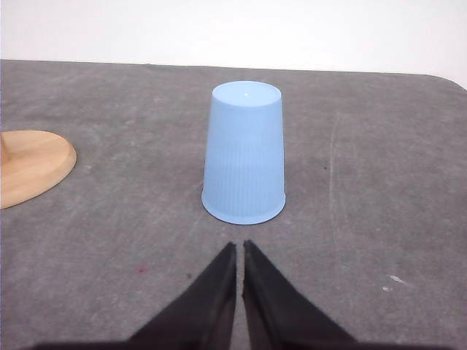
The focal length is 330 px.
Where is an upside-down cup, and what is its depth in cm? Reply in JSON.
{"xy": [244, 152], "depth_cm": 26.3}
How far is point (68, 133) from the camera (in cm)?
43.2
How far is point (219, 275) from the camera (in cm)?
9.7
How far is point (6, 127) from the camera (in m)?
0.44
